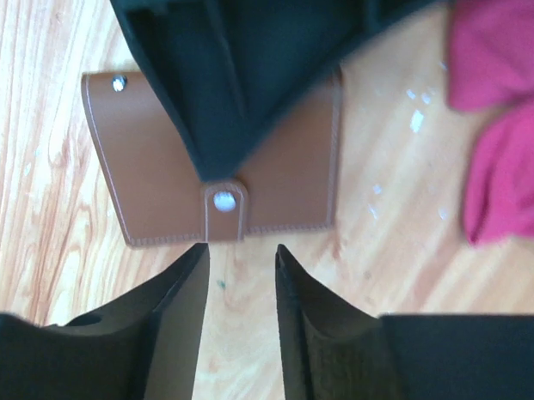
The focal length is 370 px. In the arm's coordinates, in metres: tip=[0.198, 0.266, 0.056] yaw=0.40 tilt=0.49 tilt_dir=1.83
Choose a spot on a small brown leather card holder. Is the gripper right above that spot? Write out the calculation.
Small brown leather card holder: at (174, 208)
Where the gripper would land: (236, 222)
Offset right in the picture ≈ -0.028 m
Offset up in the picture ≈ 0.009 m
Picture right, in the arm's axes = (cos(yaw), sin(yaw)) = (cos(0.40), sin(0.40)) = (0.921, 0.389)
Picture up, in the arm's axes = (-sin(yaw), cos(yaw)) = (-0.389, 0.921)
Move = offset right · picture right + offset up · picture up = -0.028 · (0.921, 0.389) + 0.009 · (-0.389, 0.921) = (-0.029, -0.003) m
Target = tip + move = (0.198, 0.266) + (-0.029, -0.003) = (0.169, 0.263) m
Distance to move = √((-0.029)² + (-0.003)²) = 0.029 m
Lined up (within 0.02 m)? 0.029 ≥ 0.02, so no
